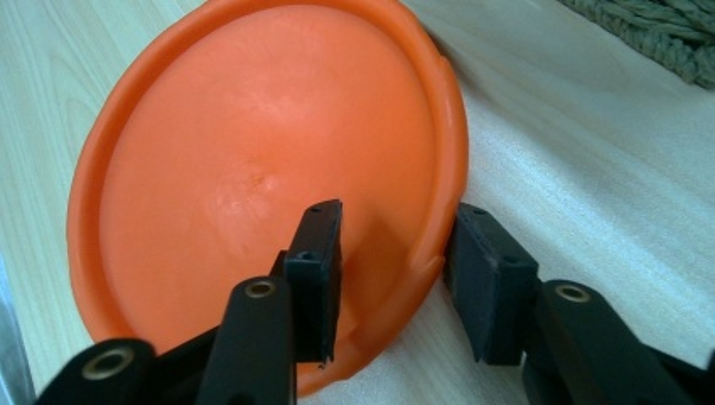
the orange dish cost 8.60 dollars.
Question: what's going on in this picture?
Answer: a black two-fingered gripper has its fingers on either side of the rim of a round orange plastic dish over a pale wood-grain surface.

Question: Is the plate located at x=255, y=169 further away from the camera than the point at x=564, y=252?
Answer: Yes.

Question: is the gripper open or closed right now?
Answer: it's open

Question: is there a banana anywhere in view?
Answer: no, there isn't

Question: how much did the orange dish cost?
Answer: the orange dish cost 8.60 dollars.

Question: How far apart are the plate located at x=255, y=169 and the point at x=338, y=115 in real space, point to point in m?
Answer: 0.034 m.

